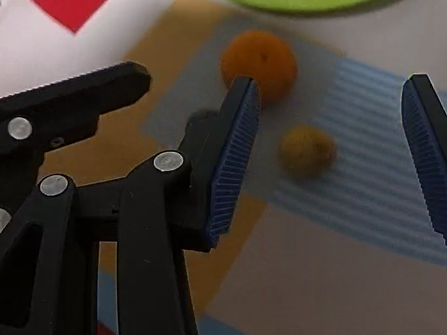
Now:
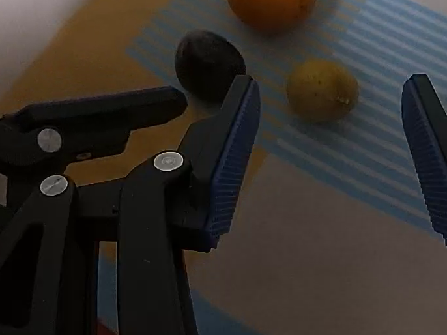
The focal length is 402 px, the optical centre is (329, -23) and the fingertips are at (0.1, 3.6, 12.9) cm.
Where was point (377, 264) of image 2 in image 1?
[370, 287]
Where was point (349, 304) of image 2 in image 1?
[349, 320]
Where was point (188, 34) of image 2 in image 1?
[194, 113]
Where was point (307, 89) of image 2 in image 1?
[294, 150]
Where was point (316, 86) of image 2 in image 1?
[302, 147]
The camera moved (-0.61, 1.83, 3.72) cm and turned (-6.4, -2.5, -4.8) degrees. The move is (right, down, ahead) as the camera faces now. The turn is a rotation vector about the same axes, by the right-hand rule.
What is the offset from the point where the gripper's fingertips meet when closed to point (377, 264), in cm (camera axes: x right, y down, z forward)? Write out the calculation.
Match in image 1: (370, 287)
Lens distortion: too large to triangulate
Depth by eye ~ 12.3 cm
Right of the camera ~ 1.8 cm
Down from the camera ~ 10.9 cm
Offset = (right, down, depth) - fingertips = (1.8, 10.9, 12.3) - (0.1, 3.6, 12.9) = (1.7, 7.3, -0.6) cm
Between the fingers? no
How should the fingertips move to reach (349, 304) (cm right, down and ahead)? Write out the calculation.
Match in image 1: (349, 320)
Lens distortion: too large to triangulate
Depth by eye ~ 11.3 cm
Right of the camera ~ 0.7 cm
Down from the camera ~ 12.2 cm
Offset = (right, down, depth) - fingertips = (0.7, 12.2, 11.3) - (0.1, 3.6, 12.9) = (0.6, 8.6, -1.6) cm
Between the fingers? no
